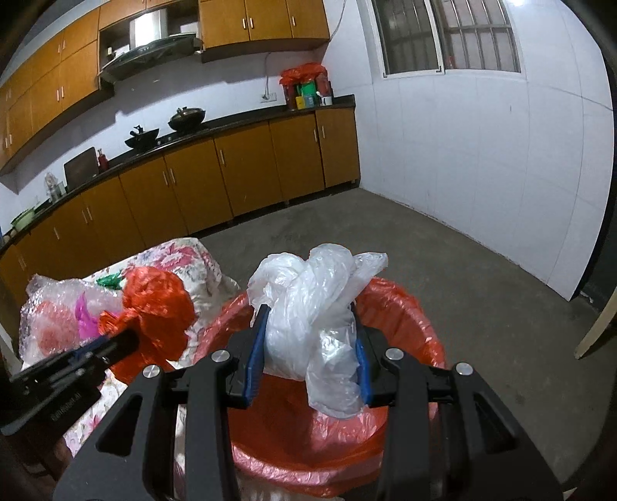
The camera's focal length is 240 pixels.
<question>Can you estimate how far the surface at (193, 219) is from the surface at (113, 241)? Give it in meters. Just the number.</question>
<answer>0.71</answer>
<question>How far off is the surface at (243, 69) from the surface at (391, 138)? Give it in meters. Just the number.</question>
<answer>1.48</answer>
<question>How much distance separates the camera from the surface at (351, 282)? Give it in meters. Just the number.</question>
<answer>0.10</answer>
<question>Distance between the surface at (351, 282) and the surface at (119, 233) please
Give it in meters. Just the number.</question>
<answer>1.92</answer>
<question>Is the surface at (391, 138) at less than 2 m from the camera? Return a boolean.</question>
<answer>true</answer>
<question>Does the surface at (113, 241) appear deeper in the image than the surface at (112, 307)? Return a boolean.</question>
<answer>true</answer>
